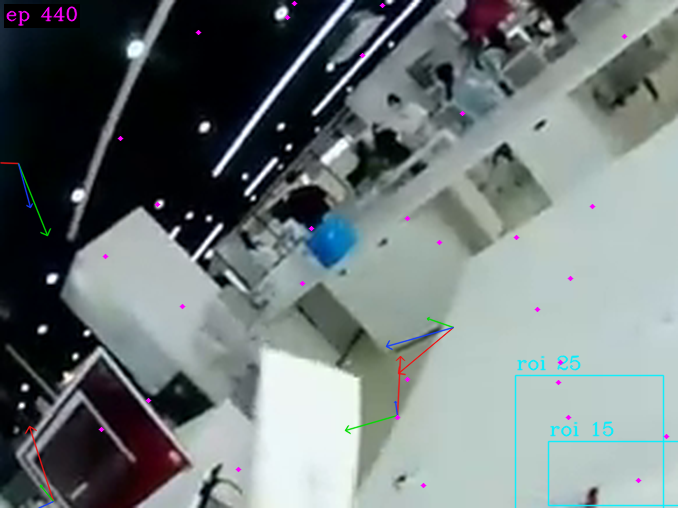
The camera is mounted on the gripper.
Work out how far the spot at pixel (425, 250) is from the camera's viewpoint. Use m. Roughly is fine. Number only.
2.9
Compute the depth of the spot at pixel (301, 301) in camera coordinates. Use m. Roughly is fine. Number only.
4.2
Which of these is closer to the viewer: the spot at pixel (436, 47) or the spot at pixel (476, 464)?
spot at pixel (476, 464)
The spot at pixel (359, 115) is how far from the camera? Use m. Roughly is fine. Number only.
5.9
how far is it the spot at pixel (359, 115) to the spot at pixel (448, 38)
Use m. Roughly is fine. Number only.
1.5
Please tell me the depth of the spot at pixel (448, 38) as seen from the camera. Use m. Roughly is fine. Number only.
5.3
